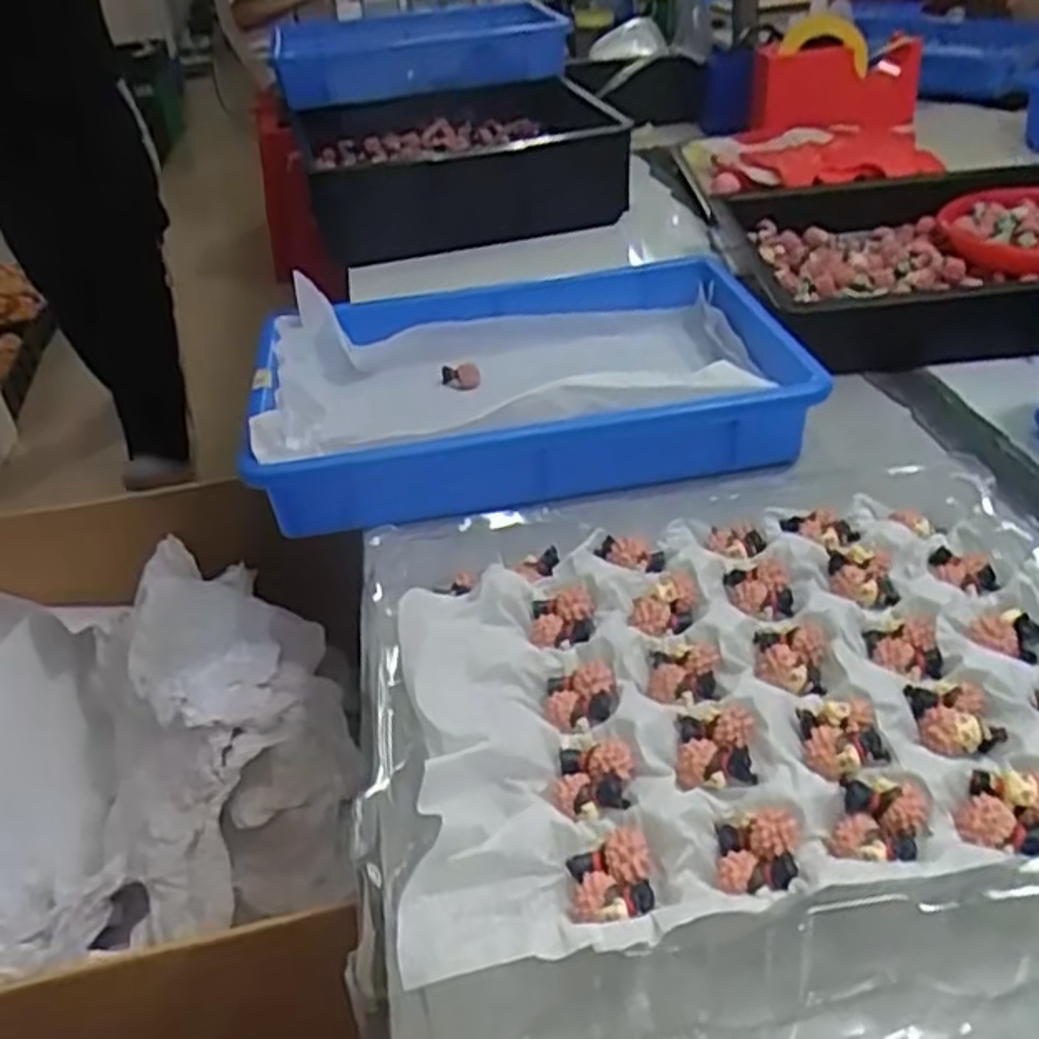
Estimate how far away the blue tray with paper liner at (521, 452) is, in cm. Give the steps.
Opposite edges: (238, 460), (830, 374)
Physical size ≈ 43.2 cm
Apparent size = sqrt((830 - 238)^2 + (460 - 374)^2) = 598 px
Focal length ≈ 920 px
Distance from the camera = focal length * physical size / apparent size = 920 * 43.2 / 598 = 66.5 cm
